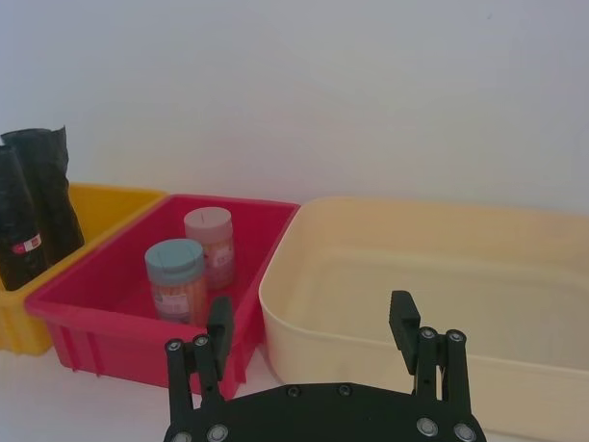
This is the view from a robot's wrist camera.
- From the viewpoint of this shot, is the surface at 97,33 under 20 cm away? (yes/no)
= No.
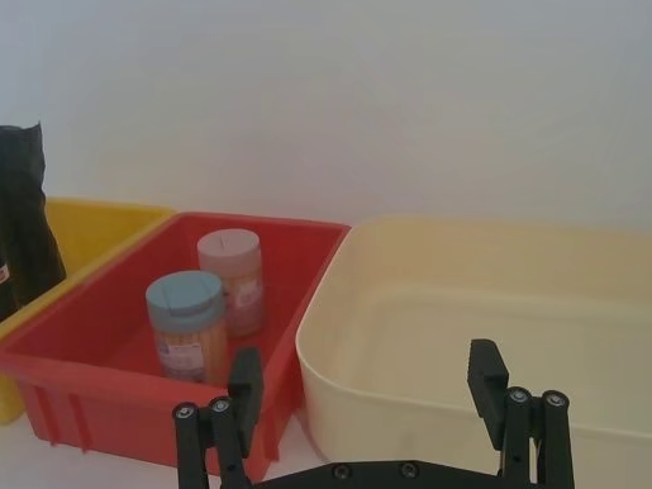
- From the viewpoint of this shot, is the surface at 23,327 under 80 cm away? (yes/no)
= Yes.
